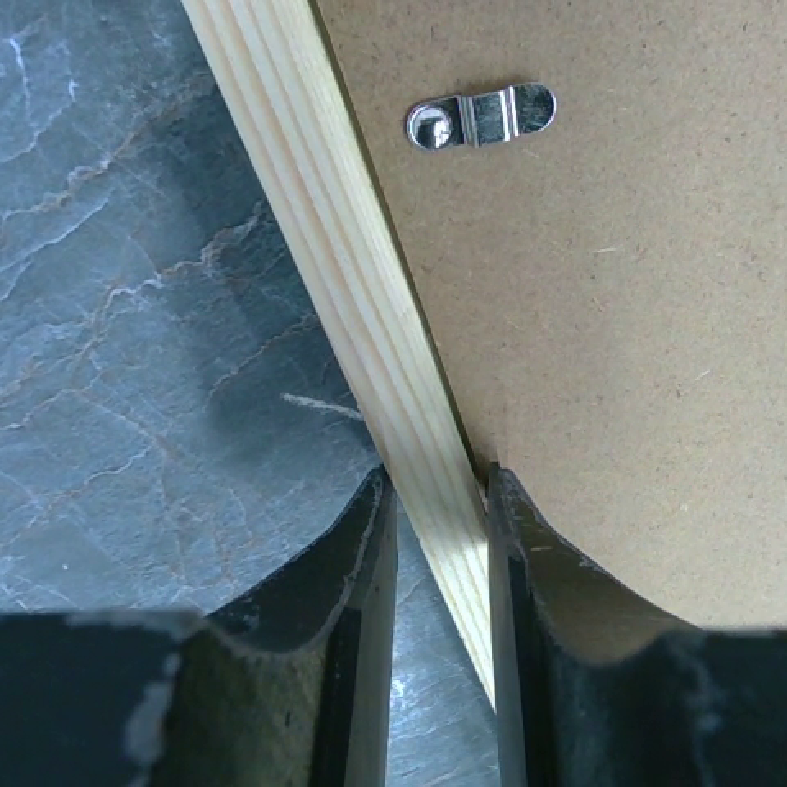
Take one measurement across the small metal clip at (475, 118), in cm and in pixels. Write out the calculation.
Actual span ≈ 2.5 cm
Edge pixels: (407, 131), (554, 105)
Apparent span = √((554 - 407)² + (131 - 105)²) = 149 px
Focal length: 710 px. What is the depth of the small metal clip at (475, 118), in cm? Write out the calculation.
Distance from the camera = focal length × actual span / apparent span = 710 × 2.5 / 149 = 11.9 cm
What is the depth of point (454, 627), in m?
0.190
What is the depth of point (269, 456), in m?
0.150
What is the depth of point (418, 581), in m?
0.179
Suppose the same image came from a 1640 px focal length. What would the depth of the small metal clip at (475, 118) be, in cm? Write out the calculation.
Distance from the camera = focal length × actual span / apparent span = 1640 × 2.5 / 149 = 27.5 cm
